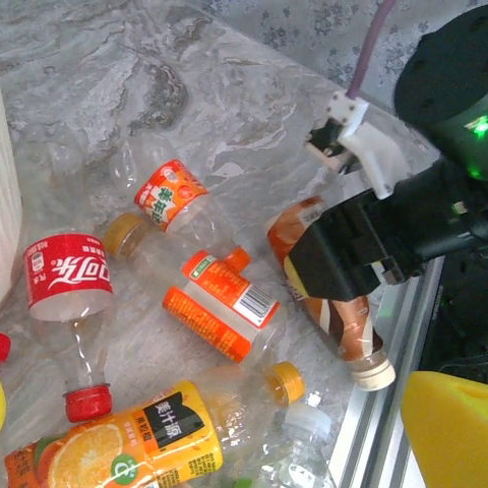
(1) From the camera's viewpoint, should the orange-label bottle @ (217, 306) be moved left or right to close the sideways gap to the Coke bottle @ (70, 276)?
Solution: left
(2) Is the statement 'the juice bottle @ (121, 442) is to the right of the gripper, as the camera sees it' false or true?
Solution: false
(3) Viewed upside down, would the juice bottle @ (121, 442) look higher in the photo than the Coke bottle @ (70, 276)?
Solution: yes
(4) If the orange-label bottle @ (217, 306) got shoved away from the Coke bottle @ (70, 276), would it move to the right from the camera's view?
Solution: yes
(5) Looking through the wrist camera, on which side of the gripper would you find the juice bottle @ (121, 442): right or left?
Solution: left
